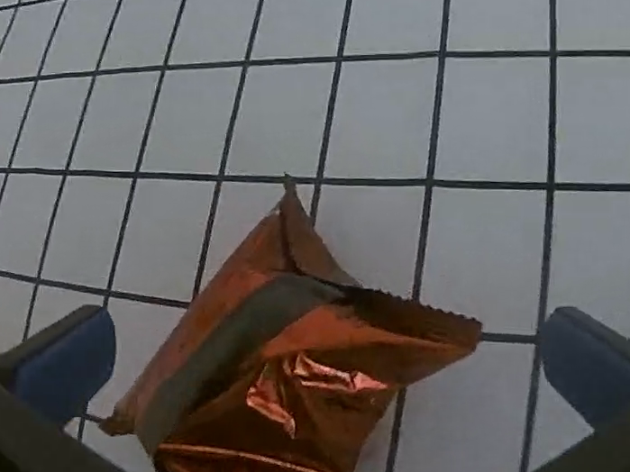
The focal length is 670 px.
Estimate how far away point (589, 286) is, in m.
0.182
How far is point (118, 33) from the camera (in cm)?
28.8
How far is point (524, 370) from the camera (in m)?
0.179
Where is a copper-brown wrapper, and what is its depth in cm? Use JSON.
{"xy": [268, 391], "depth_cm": 15.3}
